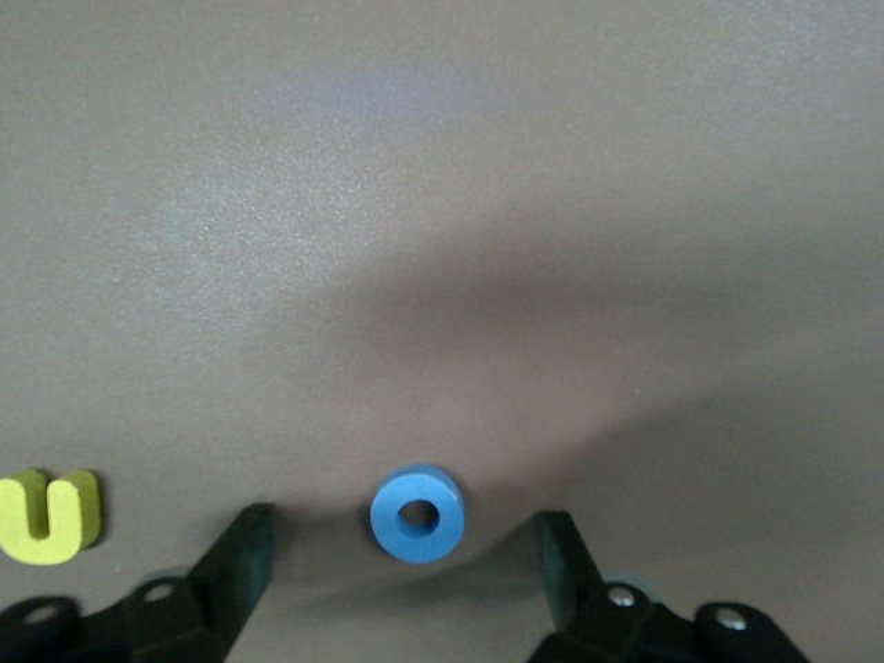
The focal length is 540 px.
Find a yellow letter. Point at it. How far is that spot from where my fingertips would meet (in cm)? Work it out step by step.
Where the fingertips would meet: pixel (410, 528), depth ≈ 16.4 cm
Yellow letter: pixel (47, 525), depth ≈ 14.5 cm
Forward = object depth − fingertip depth = 14.5 − 16.4 = -1.9 cm
Right of the fingertips ≈ -9.8 cm
Down from the fingertips ≈ -0.7 cm
Straight-line distance = √(forward² + right² + down²) = √((-1.9)² + (-9.8)² + (-0.7)²) = 10.0 cm
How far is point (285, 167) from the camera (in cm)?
13.5
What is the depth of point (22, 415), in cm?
14.4
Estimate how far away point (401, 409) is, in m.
0.142
